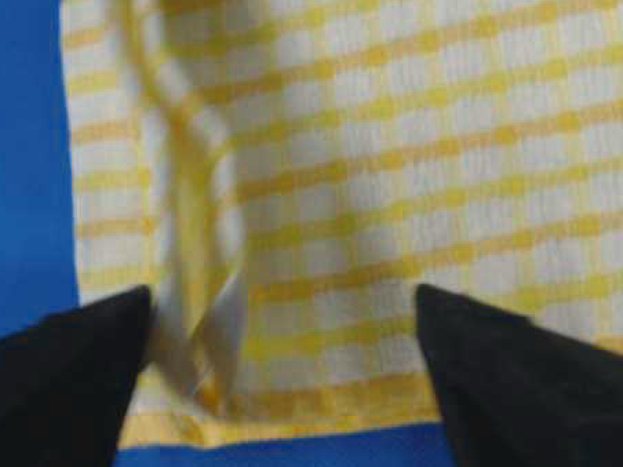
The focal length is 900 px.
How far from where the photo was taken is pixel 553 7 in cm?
20.8

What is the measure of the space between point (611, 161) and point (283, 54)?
0.262ft

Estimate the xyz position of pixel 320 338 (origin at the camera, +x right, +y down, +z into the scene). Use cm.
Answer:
(0.2, 2.3, 20.0)

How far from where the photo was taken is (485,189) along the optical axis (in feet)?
0.653

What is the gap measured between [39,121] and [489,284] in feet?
0.426

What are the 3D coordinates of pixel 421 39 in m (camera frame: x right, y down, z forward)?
(0.025, -0.045, 0.210)

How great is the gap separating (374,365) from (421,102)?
61mm

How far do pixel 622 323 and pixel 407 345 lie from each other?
4.5 cm

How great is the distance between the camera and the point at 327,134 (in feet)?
0.688

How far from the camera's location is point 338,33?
0.707 feet

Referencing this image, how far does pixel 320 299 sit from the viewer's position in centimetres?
20.1

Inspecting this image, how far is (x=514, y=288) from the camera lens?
193mm

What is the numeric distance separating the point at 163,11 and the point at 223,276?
7.2 cm

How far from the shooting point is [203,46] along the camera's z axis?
0.224m

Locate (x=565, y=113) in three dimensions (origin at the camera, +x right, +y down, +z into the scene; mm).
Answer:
(56, -26, 201)

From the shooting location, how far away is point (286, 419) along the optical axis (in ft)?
0.651

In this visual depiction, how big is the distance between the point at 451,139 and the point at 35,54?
12.2cm

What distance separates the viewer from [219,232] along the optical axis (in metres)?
0.207
